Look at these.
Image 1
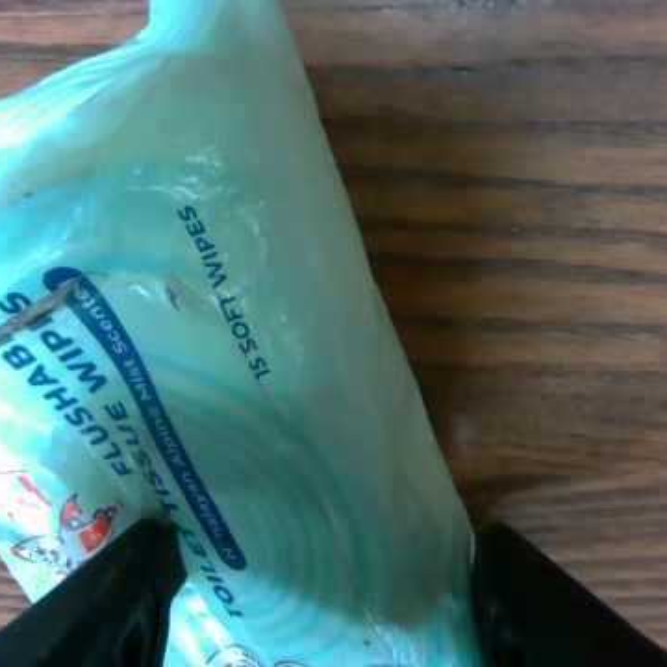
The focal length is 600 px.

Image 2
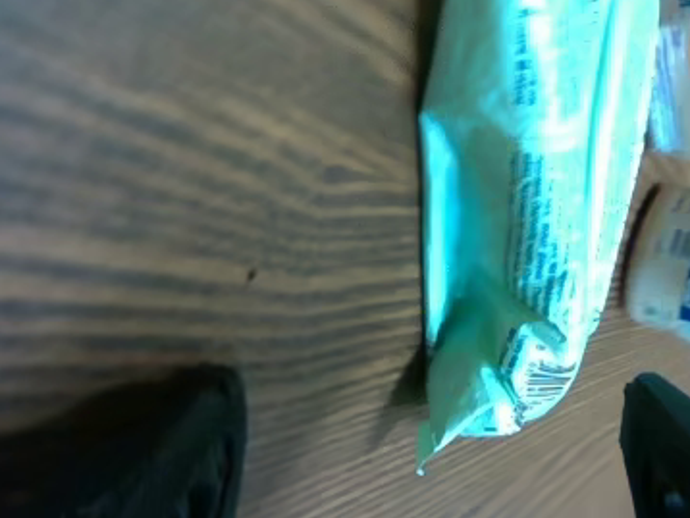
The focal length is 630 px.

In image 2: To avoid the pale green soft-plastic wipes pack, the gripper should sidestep left.
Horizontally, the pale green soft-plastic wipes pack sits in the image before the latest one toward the left.
